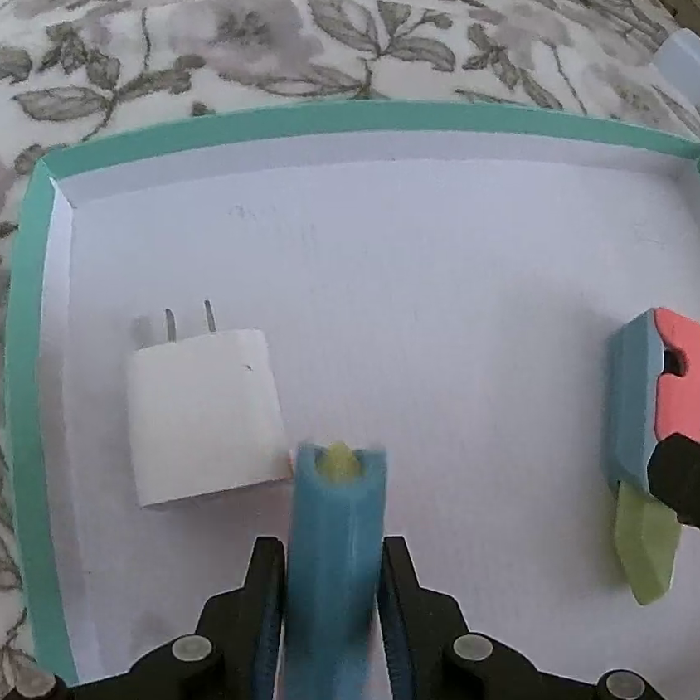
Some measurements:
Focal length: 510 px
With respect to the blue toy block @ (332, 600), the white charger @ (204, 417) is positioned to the left in the frame.
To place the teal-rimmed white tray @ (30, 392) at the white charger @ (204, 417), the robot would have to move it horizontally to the right in the image.
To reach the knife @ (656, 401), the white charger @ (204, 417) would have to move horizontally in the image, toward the right.
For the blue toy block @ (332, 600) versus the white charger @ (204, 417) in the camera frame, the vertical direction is down.
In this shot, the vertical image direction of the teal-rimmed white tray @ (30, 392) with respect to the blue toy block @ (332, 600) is up.
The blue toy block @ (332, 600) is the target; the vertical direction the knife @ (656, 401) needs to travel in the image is down.
